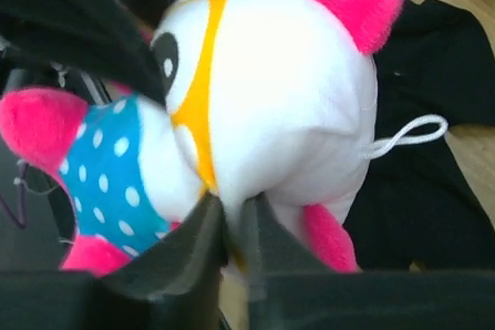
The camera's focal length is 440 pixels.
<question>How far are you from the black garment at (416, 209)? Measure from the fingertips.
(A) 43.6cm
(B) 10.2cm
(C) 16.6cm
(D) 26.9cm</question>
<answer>(D) 26.9cm</answer>
